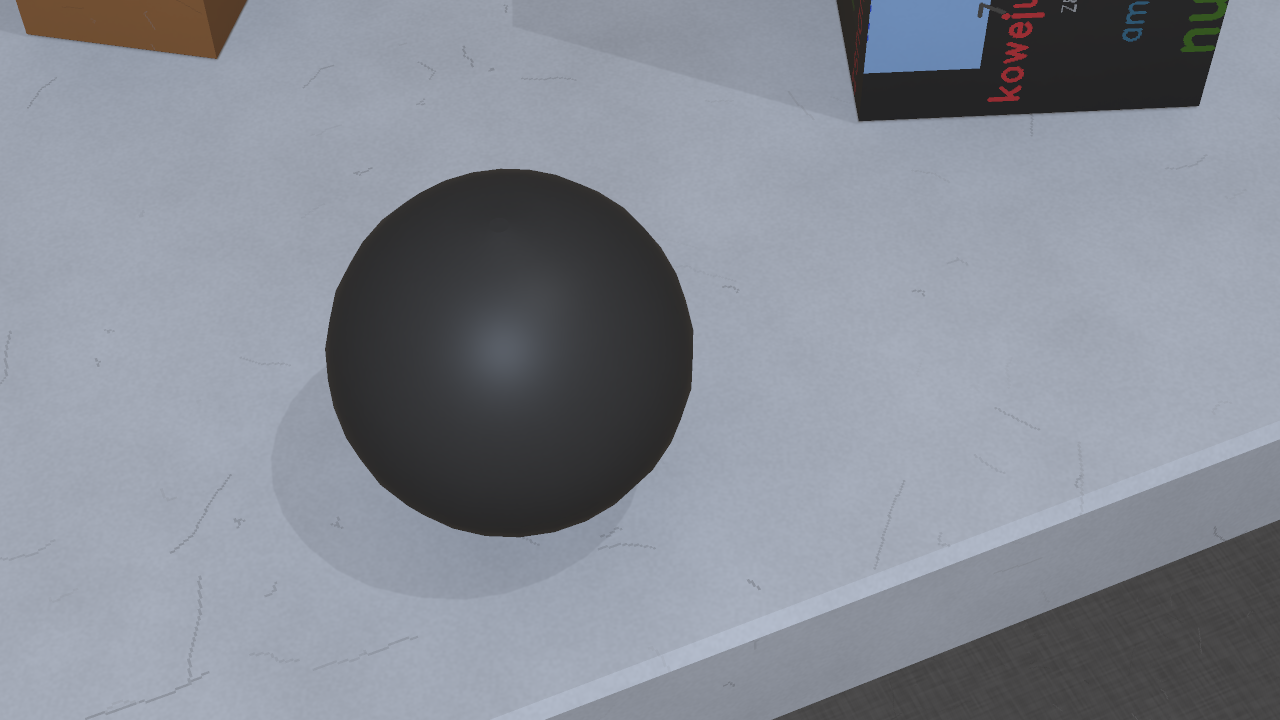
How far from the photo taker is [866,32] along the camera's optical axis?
33.4 cm

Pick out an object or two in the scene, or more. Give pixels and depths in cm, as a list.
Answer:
- ball (509, 353): 25.4 cm

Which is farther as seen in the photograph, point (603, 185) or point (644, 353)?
point (603, 185)

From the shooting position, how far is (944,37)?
33.5cm

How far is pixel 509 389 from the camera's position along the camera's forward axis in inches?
10.02

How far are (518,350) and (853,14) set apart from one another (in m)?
0.125

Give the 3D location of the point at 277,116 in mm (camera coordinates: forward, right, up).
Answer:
(352, -66, 44)

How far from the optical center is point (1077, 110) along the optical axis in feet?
1.147

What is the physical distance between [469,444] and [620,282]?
0.098ft

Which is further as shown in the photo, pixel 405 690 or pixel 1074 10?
pixel 1074 10

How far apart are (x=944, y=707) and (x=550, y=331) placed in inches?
44.08

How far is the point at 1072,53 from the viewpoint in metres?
0.339

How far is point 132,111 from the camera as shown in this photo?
35.4 centimetres

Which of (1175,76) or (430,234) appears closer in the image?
(430,234)

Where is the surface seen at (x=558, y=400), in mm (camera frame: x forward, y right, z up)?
(256, -11, -5)

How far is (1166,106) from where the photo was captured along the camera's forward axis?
1.148 ft

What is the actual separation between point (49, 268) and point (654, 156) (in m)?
0.106

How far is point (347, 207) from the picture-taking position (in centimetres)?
33.7
